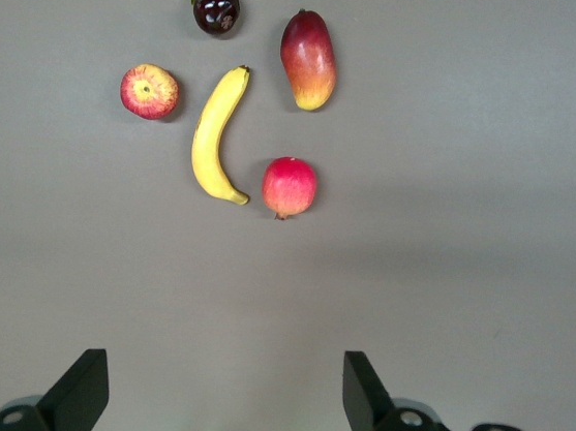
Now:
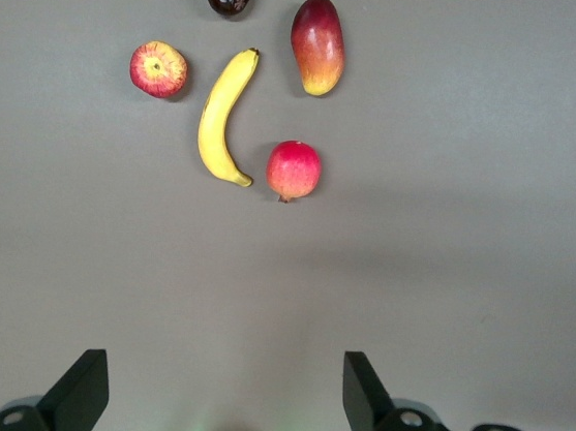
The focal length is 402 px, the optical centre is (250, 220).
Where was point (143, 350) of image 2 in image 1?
[146, 371]
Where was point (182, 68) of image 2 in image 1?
[172, 90]
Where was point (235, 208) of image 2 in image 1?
[232, 226]
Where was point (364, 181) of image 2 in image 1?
[363, 195]
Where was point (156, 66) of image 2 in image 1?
[146, 89]
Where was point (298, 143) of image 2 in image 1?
[292, 159]
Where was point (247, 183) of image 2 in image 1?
[244, 201]
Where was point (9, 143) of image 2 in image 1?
[9, 169]
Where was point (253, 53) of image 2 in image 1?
[243, 70]
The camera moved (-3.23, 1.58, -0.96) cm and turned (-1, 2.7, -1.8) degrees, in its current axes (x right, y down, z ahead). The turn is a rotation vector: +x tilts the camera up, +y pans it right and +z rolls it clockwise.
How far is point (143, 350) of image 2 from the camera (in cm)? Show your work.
In image 1: (146, 371)
Lens distortion: small
Without the rotation = (146, 371) rotated by (1, -2.7, 1.8) degrees = (122, 361)
Disparity in x = 122 - 143 = -21 px
Pixels from centre = 122 - 250 = -128 px
Depth = (focal length * move right - pixels from centre * move ahead) / disparity = (402 * (-3.23) - (-128) * (-0.96)) / (-21) = (-1298.46 - 122.88) / (-21) = -1421.34 / (-21) = 67.7 cm
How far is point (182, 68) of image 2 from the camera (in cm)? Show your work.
In image 1: (172, 90)
Lens distortion: small
Without the rotation = (172, 90) rotated by (1, -2.7, 1.8) degrees = (156, 78)
Disparity in x = 156 - 182 = -26 px
Pixels from centre = 156 - 250 = -94 px
Depth = (focal length * move right - pixels from centre * move ahead) / disparity = (402 * (-3.23) - (-94) * (-0.96)) / (-26) = (-1298.46 - 90.24) / (-26) = -1388.7 / (-26) = 53.4 cm
